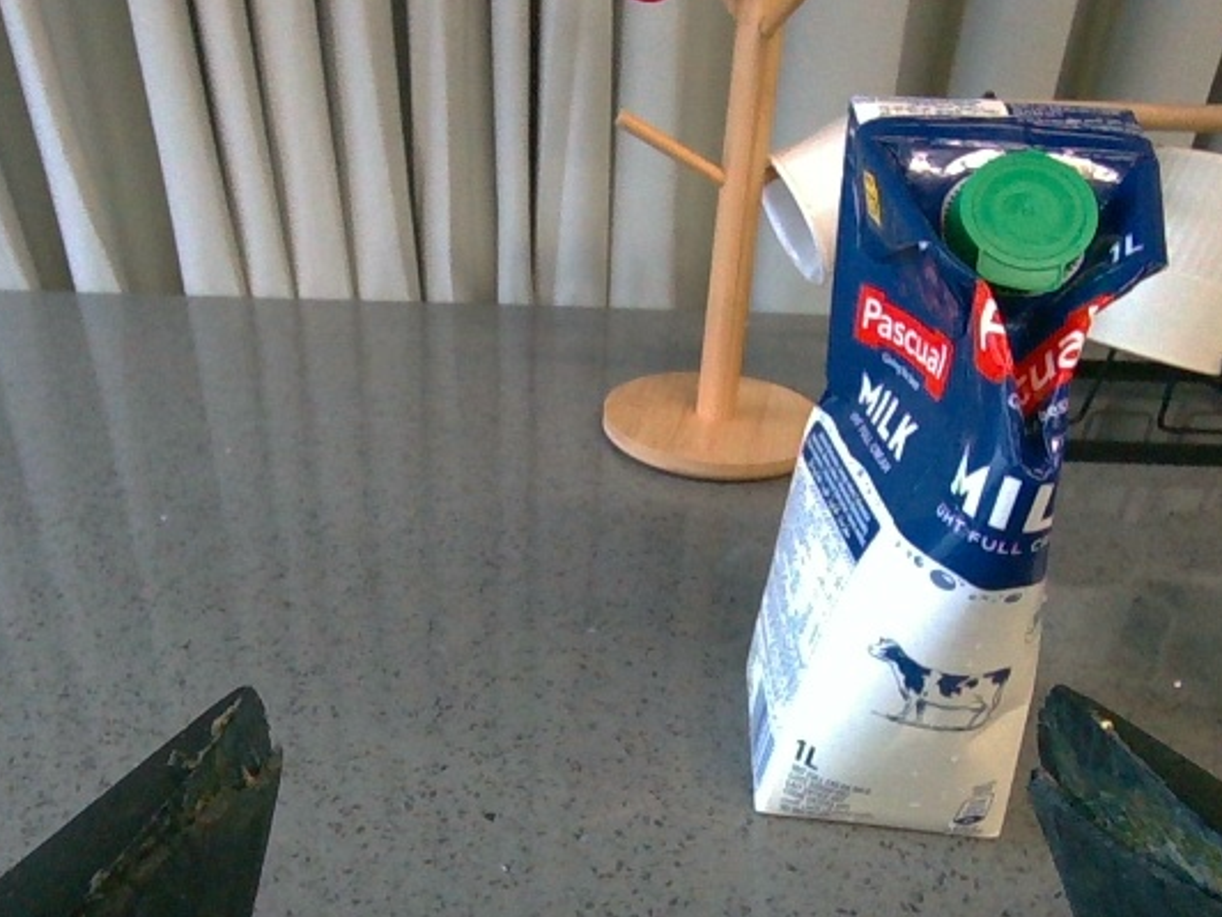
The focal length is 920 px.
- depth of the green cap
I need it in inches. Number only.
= 7.9
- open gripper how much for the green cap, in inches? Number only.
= 1.2
